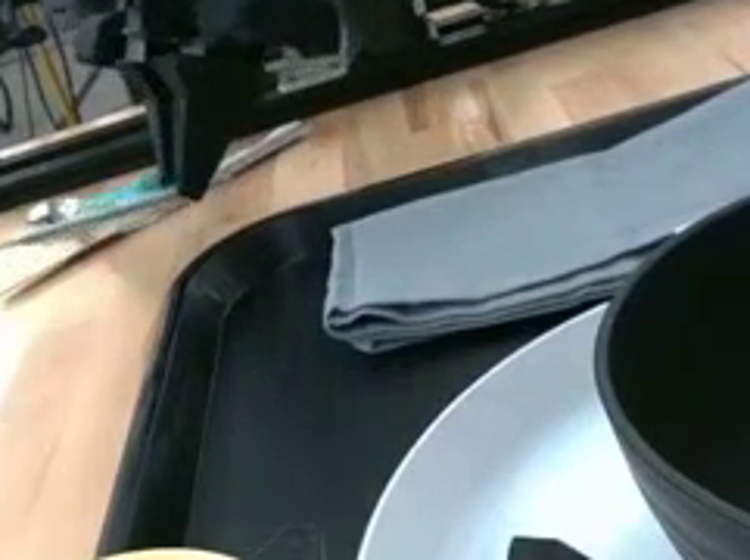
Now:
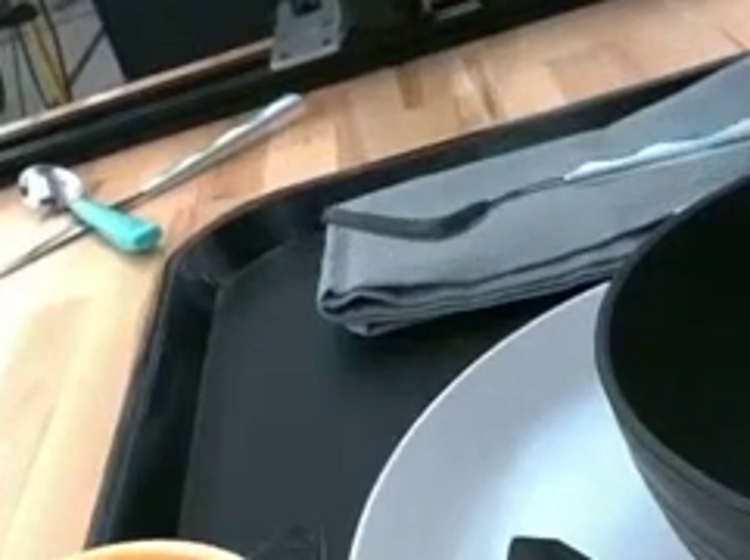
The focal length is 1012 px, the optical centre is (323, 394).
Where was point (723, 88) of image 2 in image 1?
[723, 111]
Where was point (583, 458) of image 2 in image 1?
[584, 471]
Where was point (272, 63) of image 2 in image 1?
[279, 86]
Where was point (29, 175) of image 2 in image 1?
[35, 199]
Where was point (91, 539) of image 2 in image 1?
[99, 554]
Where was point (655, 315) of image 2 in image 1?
[655, 332]
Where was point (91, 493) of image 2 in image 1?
[100, 510]
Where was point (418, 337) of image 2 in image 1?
[424, 354]
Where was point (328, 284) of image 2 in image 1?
[334, 302]
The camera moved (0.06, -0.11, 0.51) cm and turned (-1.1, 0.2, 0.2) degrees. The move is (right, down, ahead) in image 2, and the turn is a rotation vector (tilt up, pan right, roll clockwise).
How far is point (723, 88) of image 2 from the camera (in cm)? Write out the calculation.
In image 1: (723, 111)
Lens distortion: small
Without the rotation = (723, 111) rotated by (1.1, -0.2, -0.2) degrees = (720, 89)
Parallax in x = 720 - 723 = -3 px, too small to triangulate
Depth ≈ 44.3 cm
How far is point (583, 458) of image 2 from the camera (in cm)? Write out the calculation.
In image 1: (584, 471)
Lens distortion: small
Without the rotation = (584, 471) rotated by (1.1, -0.2, -0.2) degrees = (580, 451)
Parallax in y = 451 - 458 = -7 px, too small to triangulate
Depth ≈ 27.8 cm
